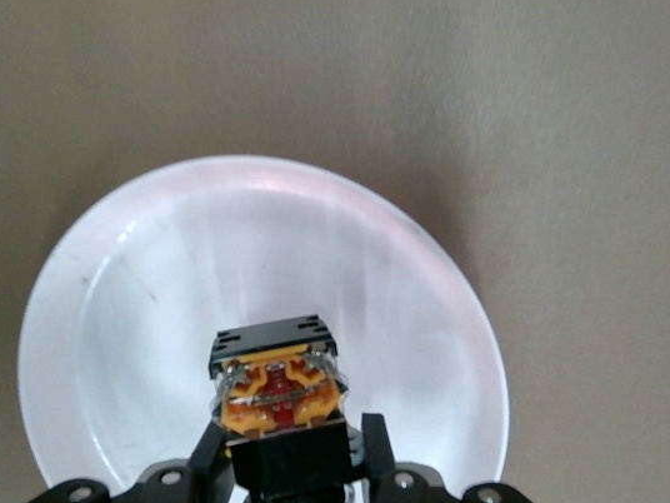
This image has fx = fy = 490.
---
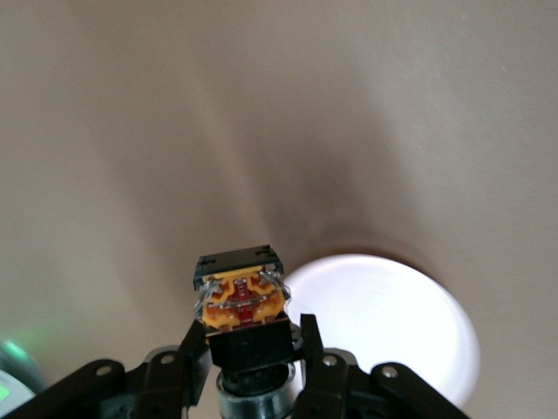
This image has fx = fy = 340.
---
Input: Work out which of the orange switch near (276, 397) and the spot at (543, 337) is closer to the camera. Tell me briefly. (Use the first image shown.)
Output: The orange switch near (276, 397), by the look of it.
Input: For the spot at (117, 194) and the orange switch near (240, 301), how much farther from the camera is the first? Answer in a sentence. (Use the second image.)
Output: That's about 0.229m.
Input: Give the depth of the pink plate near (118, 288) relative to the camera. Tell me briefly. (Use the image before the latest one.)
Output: About 0.189m from the camera.
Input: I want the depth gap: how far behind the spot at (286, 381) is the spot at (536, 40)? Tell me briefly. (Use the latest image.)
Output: Around 0.099m deeper.
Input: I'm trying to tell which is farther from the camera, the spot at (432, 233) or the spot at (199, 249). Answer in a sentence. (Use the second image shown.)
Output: The more distant is the spot at (199, 249).
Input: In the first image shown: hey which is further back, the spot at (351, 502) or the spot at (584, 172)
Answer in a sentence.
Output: The spot at (584, 172) sits farther back.
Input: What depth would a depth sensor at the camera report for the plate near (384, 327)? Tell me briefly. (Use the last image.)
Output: 0.313m.
